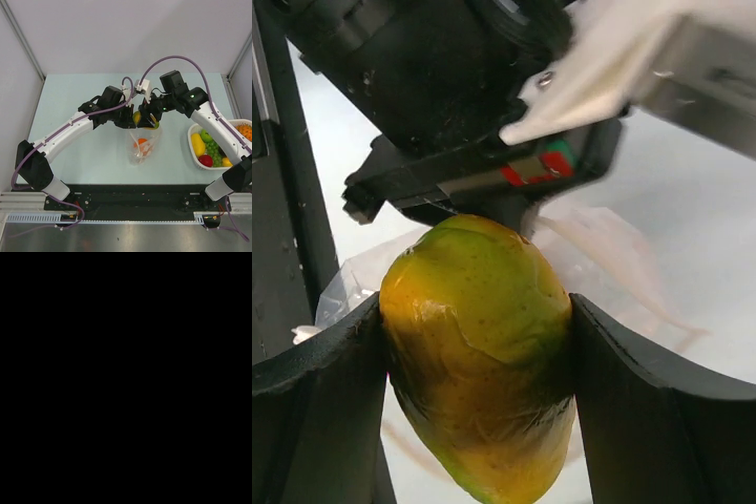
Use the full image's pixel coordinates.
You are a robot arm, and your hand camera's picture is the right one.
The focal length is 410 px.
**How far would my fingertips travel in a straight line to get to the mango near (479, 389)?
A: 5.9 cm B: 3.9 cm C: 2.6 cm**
B: 3.9 cm

